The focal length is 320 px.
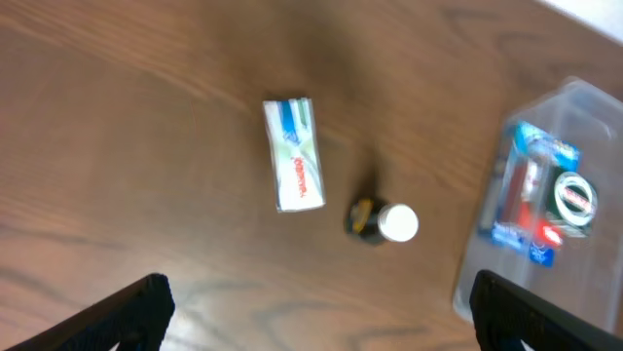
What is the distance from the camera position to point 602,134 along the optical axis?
41.7 centimetres

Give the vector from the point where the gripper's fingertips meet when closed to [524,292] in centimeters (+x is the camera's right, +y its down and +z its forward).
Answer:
(5.2, -0.5, -1.8)

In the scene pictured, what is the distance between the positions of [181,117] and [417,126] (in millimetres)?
300

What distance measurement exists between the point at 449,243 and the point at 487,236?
4.9 centimetres

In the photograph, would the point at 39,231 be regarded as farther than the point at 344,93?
No

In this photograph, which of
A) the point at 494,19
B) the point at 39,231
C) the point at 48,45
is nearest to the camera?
the point at 39,231

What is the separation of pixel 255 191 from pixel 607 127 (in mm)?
457

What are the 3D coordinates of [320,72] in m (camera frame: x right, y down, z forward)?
(0.007, -0.133, 0.407)

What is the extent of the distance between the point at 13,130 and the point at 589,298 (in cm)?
76.5

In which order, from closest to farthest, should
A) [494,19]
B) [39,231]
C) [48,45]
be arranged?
[39,231], [48,45], [494,19]

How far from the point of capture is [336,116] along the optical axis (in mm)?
405

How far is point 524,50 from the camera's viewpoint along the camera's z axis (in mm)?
490

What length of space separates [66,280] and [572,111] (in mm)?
627

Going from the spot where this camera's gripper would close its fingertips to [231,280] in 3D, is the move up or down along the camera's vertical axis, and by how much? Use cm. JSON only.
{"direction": "down", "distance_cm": 8.2}

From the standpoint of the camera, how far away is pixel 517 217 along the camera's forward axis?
379mm

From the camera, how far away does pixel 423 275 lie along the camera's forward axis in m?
0.407

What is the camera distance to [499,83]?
0.472 m

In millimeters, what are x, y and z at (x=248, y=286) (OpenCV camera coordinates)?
(-75, 124, 356)

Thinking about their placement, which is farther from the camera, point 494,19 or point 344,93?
point 494,19

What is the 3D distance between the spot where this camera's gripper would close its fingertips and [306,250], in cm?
28.6

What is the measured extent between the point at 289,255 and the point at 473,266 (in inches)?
9.85

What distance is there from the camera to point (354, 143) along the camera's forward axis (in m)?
0.406

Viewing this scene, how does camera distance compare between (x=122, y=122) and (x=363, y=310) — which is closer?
(x=122, y=122)

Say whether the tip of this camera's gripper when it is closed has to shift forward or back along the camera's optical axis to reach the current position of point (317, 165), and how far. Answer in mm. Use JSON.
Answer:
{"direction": "forward", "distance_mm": 264}

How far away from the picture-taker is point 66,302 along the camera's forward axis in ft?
1.031

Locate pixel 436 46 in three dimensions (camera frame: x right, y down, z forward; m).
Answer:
(0.175, -0.187, 0.452)

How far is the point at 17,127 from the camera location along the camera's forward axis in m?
0.322
